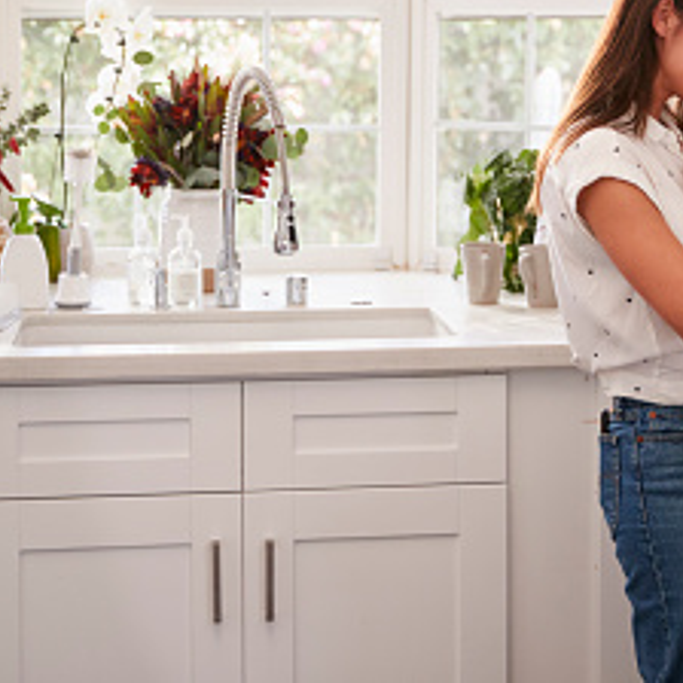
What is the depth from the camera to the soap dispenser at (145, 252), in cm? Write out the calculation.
Opposite edges: (143, 209), (143, 310)
Physical size across the view ≈ 20.8 cm
Apparent size = 310 − 209 = 101 px
Focal length ≈ 1920 px
Depth = focal length × physical size ÷ apparent size = 1920 × 20.8 ÷ 101 = 395.4 cm
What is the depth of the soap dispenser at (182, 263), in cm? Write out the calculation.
Opposite edges: (186, 217), (185, 309)
Physical size across the view ≈ 18.7 cm
Apparent size = √((186 − 185)² + (309 − 217)²) = 92 px
Depth = focal length × physical size ÷ apparent size = 1920 × 18.7 ÷ 92 = 390.3 cm
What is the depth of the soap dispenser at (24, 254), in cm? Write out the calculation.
Opposite edges: (19, 197), (25, 310)
Physical size across the view ≈ 22.1 cm
Apparent size = √((25 − 19)² + (310 − 197)²) = 113 px
Depth = focal length × physical size ÷ apparent size = 1920 × 22.1 ÷ 113 = 375.5 cm
